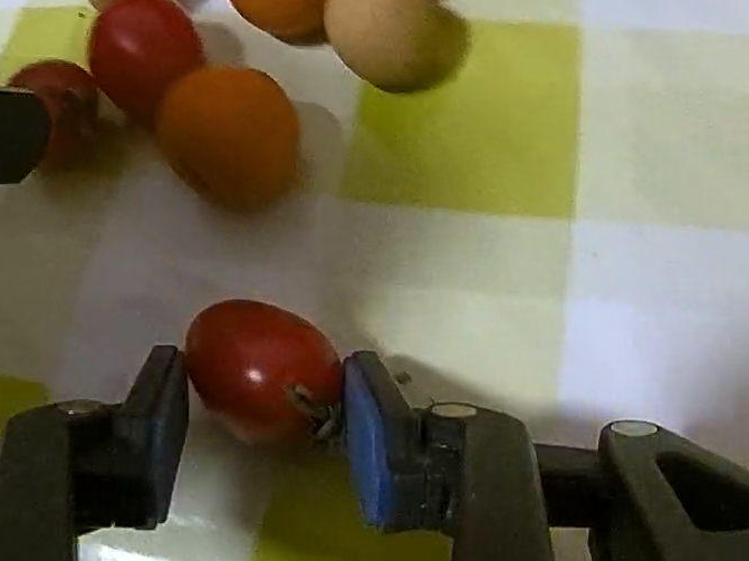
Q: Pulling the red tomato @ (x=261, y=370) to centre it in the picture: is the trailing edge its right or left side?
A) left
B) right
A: A) left
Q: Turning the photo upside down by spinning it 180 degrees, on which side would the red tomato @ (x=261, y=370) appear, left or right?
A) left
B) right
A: B) right
